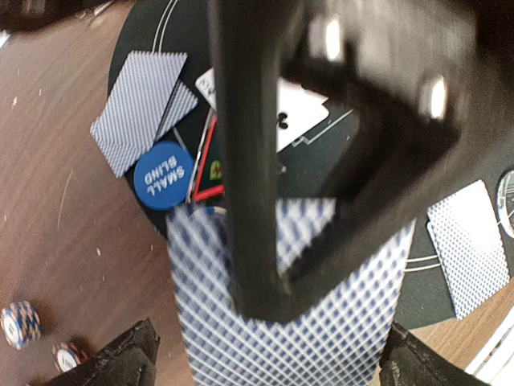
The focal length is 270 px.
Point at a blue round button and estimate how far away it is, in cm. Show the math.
Location: (163, 172)
Opposite edges: (154, 209), (170, 142)
Size in the image = sqrt((170 - 154)^2 + (209 - 142)^2) = 69 px
True size: about 4.9 cm
Distance = focal length * true size / size in the image = 270 * 4.9 / 69 = 19.2 cm
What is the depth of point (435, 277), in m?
0.16
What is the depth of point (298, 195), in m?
0.18
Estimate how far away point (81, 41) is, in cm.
21.4
